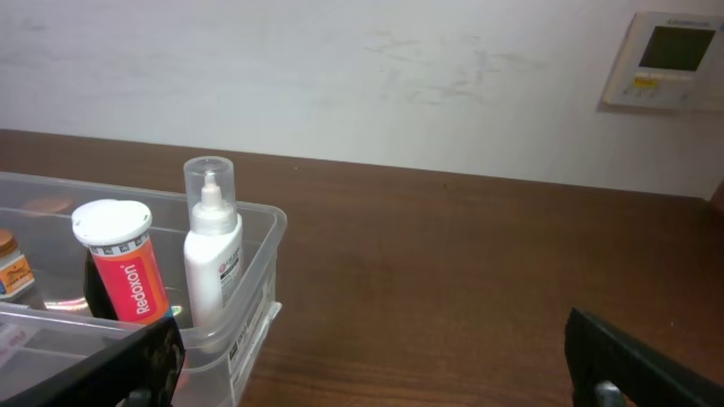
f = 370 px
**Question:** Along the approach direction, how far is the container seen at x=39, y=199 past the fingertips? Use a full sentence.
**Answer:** The gripper's remaining advance to be level with the container seen at x=39, y=199 is 19.6 centimetres.

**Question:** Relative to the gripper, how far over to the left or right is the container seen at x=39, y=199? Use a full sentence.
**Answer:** The lateral offset of the container seen at x=39, y=199 from the gripper fingertips is 26.2 centimetres left.

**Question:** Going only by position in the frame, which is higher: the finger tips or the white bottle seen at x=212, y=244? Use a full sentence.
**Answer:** The white bottle seen at x=212, y=244 is higher in the frame.

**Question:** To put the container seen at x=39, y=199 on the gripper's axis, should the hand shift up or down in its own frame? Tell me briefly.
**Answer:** Move down.

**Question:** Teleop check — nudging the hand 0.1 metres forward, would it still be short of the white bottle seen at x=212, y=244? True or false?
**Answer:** true

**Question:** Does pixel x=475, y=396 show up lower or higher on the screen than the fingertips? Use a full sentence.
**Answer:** Pixel x=475, y=396 is lower in the image.

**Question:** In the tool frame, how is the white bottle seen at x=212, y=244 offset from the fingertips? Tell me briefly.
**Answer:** You'd move 9.6 centimetres left, 5.3 centimetres down and 13.3 centimetres forward.

